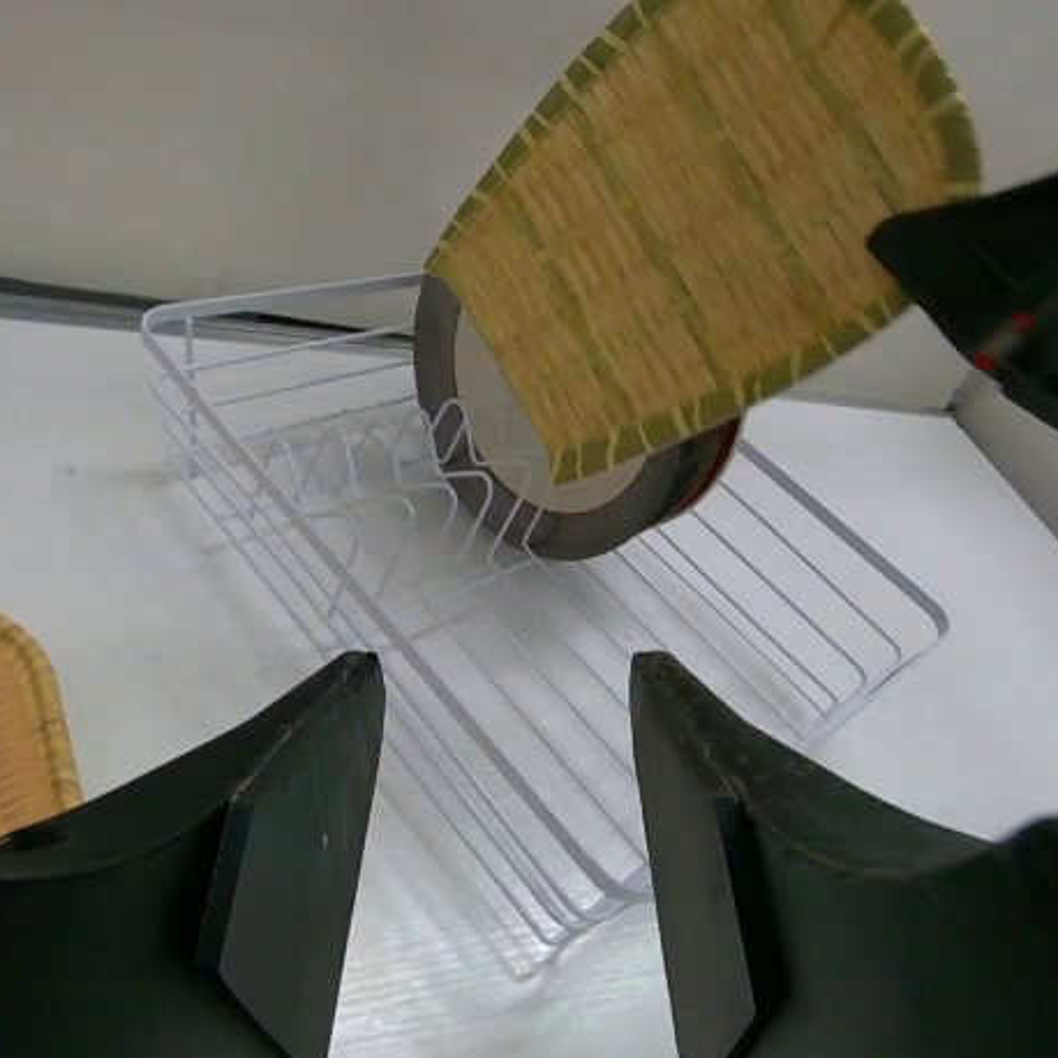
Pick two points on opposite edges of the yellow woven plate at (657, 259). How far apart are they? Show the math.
Actual size ≈ 20.9 cm
Edge pixels: (481, 332), (939, 58)
Size in the image = √((939 - 481)² + (332 - 58)²) = 534 px
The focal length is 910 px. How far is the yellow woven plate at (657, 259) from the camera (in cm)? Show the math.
Distance = focal length · actual size / size in the image = 910 · 20.9 / 534 = 35.6 cm
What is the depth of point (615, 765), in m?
0.53
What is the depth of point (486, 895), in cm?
44.9
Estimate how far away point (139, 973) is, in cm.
6.1
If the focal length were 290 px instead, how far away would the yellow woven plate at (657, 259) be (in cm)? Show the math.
Distance = focal length · actual size / size in the image = 290 · 20.9 / 534 = 11.4 cm
